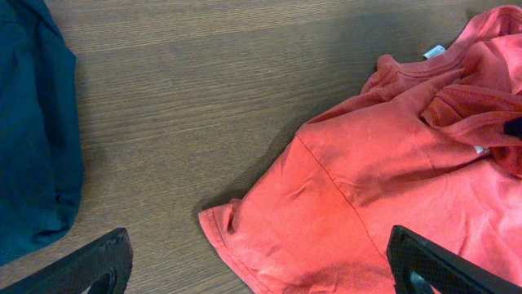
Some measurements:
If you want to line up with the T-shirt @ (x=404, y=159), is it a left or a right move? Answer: right
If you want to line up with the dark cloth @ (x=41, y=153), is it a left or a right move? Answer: left
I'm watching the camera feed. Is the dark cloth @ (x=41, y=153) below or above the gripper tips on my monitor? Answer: above
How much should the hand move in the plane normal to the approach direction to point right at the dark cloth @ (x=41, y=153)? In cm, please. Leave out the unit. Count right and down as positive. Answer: -17.2, 2.2
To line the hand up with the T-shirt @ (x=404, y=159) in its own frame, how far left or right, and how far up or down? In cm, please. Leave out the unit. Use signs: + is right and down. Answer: 15.1, 6.1
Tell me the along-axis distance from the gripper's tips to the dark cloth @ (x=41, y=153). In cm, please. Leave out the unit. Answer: 11.1
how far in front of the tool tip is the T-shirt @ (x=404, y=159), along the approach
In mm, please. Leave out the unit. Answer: 173
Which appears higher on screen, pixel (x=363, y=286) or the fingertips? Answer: the fingertips
